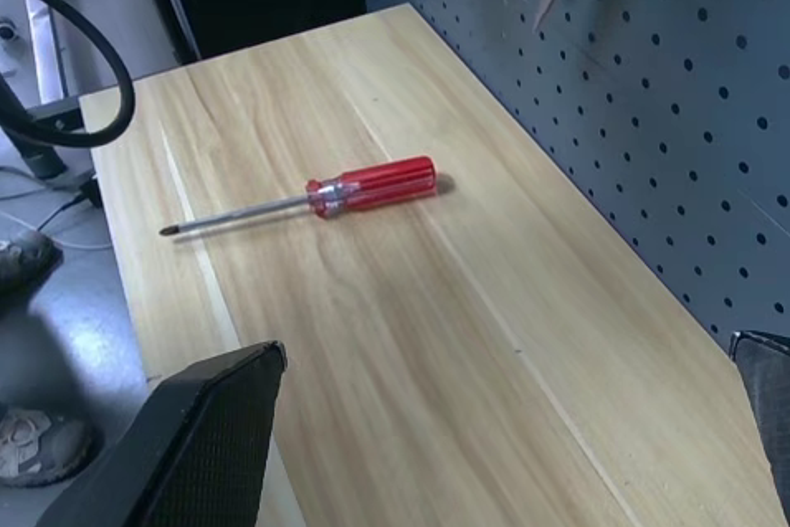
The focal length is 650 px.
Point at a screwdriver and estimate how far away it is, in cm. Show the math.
Pixel: (410, 179)
Edge pixels: (163, 234), (435, 173)
Size in the image = √((435 - 163)² + (234 - 173)²) = 279 px
Physical size ≈ 18.1 cm
Distance = focal length × physical size / size in the image = 650 × 18.1 / 279 = 42.2 cm
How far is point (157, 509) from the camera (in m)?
0.063
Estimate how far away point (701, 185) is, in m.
0.318
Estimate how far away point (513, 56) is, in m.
0.451
